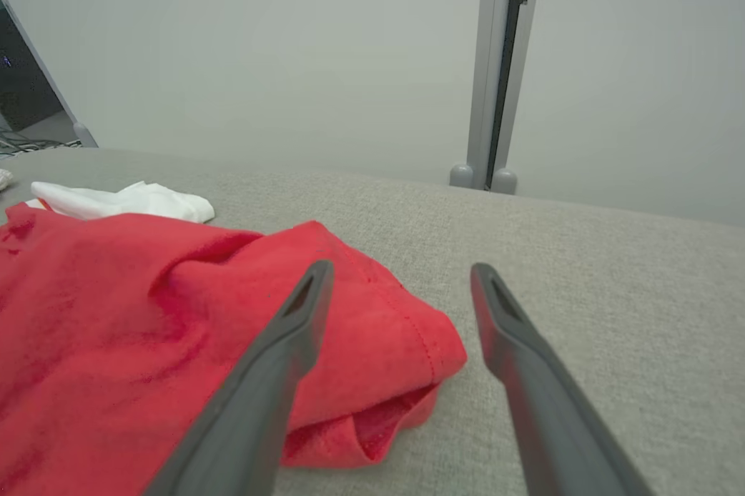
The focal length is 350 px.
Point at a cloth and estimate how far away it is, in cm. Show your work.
Location: (88, 204)
Opposite edges: (40, 198), (209, 203)
Size in the image = √((209 - 40)² + (203 - 198)²) = 169 px
Actual size ≈ 12.1 cm
Distance = focal length · actual size / size in the image = 350 · 12.1 / 169 = 25.1 cm
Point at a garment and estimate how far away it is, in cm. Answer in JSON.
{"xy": [113, 308], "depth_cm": 13.2}
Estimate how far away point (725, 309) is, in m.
0.190
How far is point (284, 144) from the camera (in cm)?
66.7
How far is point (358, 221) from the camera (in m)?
0.261
